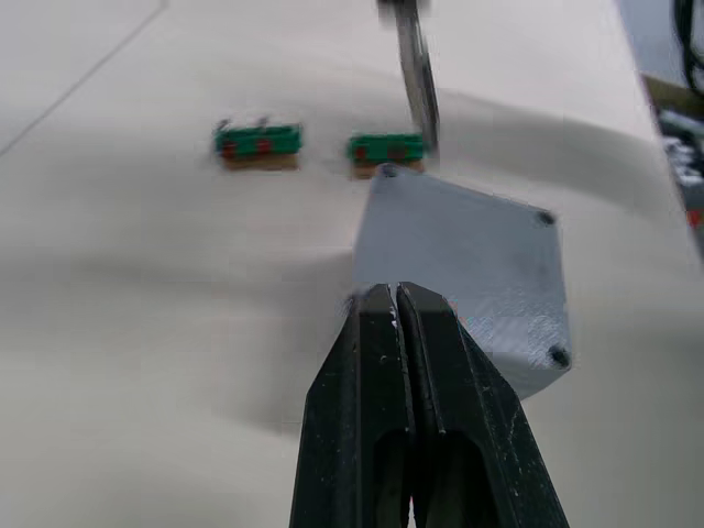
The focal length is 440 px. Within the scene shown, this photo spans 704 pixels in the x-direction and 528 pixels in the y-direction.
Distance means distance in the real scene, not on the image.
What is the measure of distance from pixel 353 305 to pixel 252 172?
18.3cm

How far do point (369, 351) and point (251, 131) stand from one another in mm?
212

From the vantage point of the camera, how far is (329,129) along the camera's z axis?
0.907 feet

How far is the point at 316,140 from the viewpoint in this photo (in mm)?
268

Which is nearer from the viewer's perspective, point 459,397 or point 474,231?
point 459,397

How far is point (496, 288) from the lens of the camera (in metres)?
0.147

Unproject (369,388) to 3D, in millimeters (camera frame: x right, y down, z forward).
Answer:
(3, 18, 62)

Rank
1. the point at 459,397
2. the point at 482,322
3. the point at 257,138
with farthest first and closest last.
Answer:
the point at 257,138
the point at 482,322
the point at 459,397

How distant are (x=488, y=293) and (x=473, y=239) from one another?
0.022 meters

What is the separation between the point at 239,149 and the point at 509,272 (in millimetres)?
169

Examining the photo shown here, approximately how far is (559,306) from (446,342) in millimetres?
96

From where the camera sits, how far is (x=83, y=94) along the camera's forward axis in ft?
0.873

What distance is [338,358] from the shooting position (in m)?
0.070

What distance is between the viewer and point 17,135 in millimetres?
240

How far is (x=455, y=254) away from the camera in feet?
0.496

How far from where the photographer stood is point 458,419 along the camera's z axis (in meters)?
0.058

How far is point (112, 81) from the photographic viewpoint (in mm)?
276

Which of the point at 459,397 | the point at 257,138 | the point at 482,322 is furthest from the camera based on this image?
the point at 257,138

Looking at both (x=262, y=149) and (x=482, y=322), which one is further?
(x=262, y=149)

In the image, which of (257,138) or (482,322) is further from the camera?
(257,138)

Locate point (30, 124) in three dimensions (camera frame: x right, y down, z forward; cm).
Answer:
(-18.4, -8.0, 24.6)

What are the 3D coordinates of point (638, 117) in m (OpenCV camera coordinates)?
(0.233, -0.119, 0.346)

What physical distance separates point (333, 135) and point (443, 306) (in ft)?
0.711
